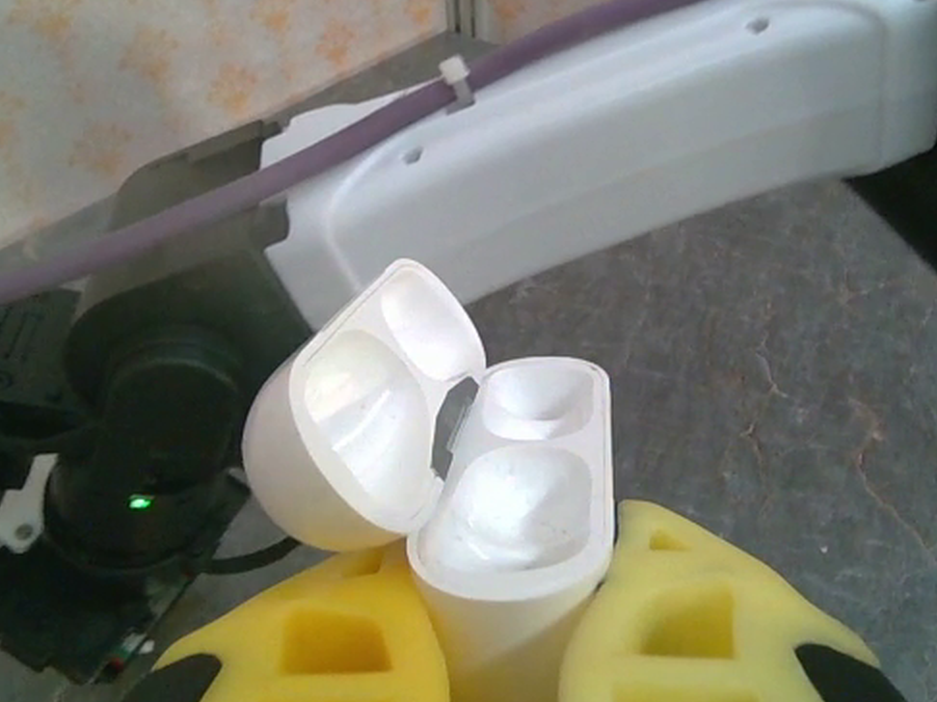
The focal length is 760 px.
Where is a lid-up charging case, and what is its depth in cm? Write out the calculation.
Position in the image: (340, 434)
Edge pixels: (287, 360), (610, 546)
Size in pixels = √((610 - 287)² + (546 - 360)²) = 373 px
True size ≈ 3.7 cm
Depth = focal length × true size / size in pixels = 760 × 3.7 / 373 = 7.5 cm
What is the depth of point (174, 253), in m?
0.190
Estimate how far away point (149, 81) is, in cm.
67.8
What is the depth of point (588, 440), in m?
0.093
